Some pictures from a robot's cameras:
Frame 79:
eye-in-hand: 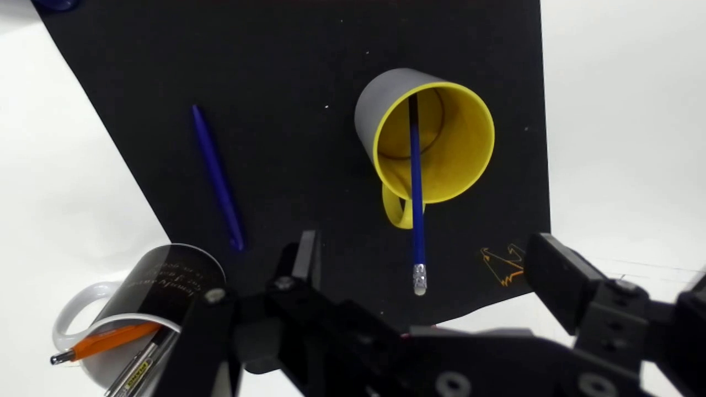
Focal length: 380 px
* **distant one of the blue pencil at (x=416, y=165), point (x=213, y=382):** blue pencil at (x=416, y=165)
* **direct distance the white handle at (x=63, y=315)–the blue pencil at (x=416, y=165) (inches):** 12.4
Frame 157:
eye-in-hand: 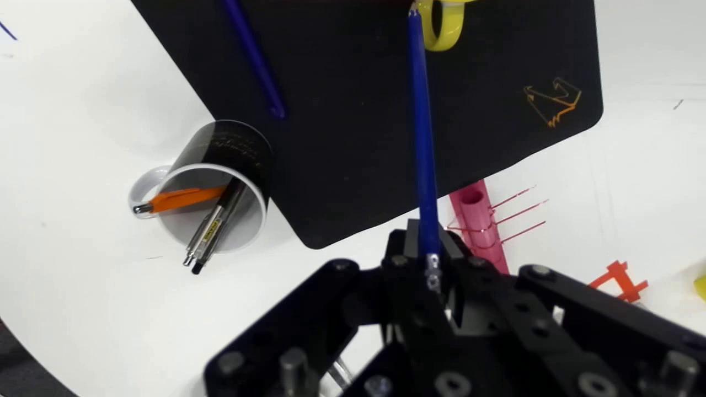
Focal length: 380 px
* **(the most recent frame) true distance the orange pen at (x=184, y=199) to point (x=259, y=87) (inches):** 5.0
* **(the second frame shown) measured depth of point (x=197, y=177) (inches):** 13.9
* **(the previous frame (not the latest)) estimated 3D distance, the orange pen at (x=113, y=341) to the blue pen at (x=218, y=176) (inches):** 5.9
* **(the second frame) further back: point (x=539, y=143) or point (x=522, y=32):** point (x=539, y=143)
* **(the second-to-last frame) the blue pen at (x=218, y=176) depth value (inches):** 13.0
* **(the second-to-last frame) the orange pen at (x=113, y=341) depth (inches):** 11.4
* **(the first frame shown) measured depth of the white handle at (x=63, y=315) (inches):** 12.5
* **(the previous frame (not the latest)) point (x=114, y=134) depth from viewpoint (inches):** 12.3
